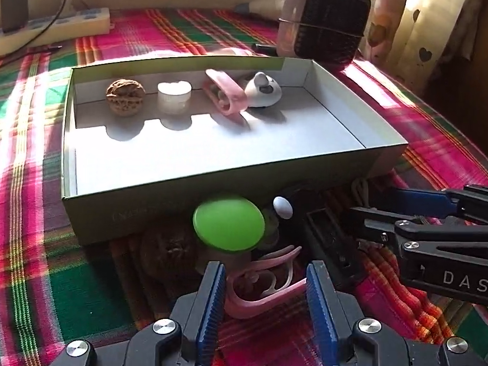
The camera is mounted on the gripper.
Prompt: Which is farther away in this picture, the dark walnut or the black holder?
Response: It's the black holder.

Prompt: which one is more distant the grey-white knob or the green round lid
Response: The grey-white knob, by depth.

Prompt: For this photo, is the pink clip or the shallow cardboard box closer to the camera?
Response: The shallow cardboard box is closer to the camera.

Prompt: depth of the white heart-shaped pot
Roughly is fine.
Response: That's 8 inches.

